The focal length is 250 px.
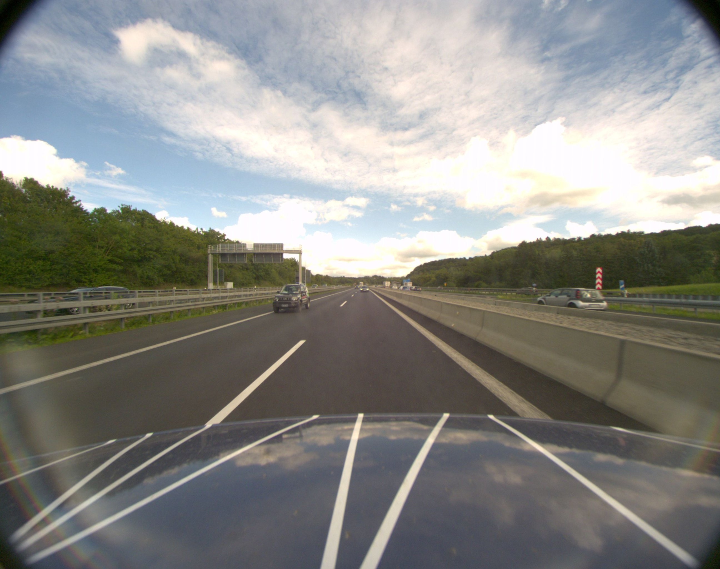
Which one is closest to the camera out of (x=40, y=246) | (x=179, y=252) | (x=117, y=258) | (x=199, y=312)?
(x=199, y=312)

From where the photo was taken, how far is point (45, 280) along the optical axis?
947 inches

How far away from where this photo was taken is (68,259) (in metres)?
25.5

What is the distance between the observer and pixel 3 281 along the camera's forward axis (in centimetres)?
2147

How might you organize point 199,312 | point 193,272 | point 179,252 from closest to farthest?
point 199,312
point 179,252
point 193,272

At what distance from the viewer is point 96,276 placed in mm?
28592

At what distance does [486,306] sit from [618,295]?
6.69 metres

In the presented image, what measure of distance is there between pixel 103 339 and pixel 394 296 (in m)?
20.7

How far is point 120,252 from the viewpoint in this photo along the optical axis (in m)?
30.3

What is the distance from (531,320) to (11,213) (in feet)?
155

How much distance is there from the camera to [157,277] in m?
36.1

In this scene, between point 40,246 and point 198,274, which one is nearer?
point 40,246

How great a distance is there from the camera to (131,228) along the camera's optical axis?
3449 cm

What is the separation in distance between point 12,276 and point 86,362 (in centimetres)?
2912

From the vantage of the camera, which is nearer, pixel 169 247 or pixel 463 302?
pixel 463 302

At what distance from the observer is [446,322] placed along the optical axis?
29.9 ft

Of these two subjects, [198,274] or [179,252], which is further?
[198,274]

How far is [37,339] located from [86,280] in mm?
28530

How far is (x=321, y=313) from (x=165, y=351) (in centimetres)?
876

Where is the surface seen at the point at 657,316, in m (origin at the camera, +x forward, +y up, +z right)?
(14.42, -1.68, 16.91)

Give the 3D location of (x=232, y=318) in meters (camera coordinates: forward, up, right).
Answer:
(13.83, -1.69, -7.05)

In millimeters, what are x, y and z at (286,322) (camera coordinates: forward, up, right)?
(11703, -1652, -3449)

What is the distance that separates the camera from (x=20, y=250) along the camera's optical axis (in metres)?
22.7
